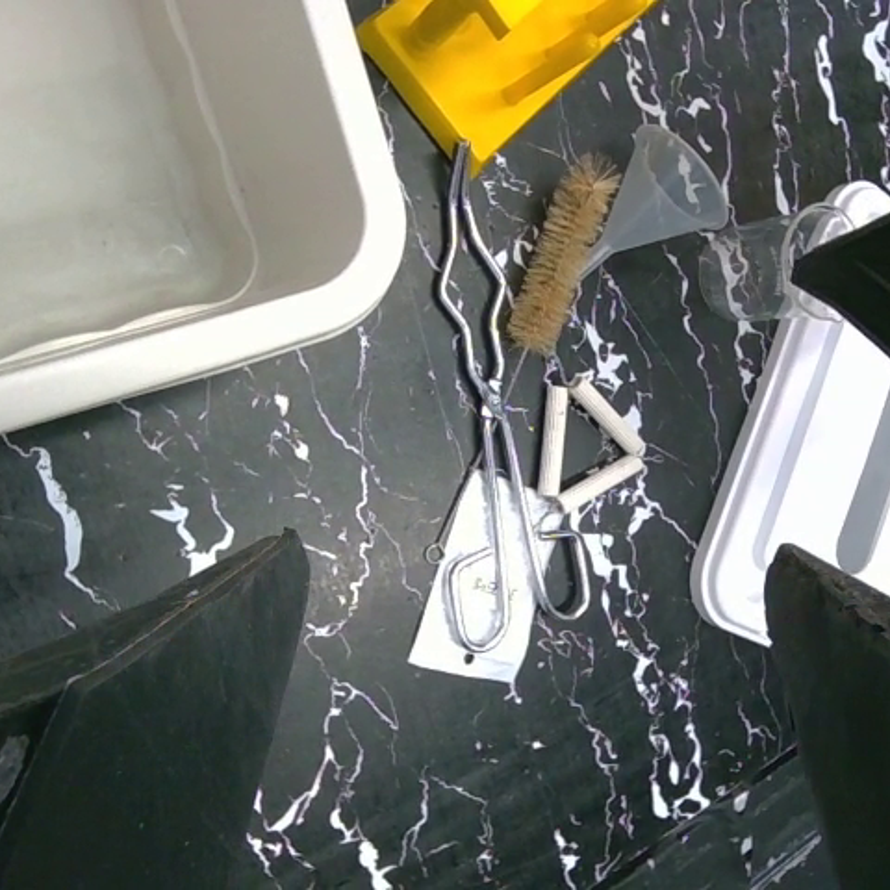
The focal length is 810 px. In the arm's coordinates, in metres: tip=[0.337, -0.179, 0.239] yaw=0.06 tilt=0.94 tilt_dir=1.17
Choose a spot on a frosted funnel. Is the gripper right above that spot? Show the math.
Frosted funnel: at (668, 204)
Spot straight below the gripper: (265, 464)
Offset right in the image ~ 0.198 m
Offset up in the image ~ 0.127 m
Image right, in the arm's axes = (cos(yaw), sin(yaw)) = (cos(0.06), sin(0.06)) = (0.998, 0.060)
Image up, in the arm's axes = (-sin(yaw), cos(yaw)) = (-0.060, 0.998)
Move = offset right * image right + offset up * image up = 0.198 * (0.998, 0.060) + 0.127 * (-0.060, 0.998) = (0.190, 0.139) m
New position = tip + move = (0.337, -0.179) + (0.190, 0.139) = (0.527, -0.040) m
Distance to move = sqrt(0.190**2 + 0.139**2) = 0.235 m
Lined up (within 0.02 m)? 0.235 >= 0.02, so no
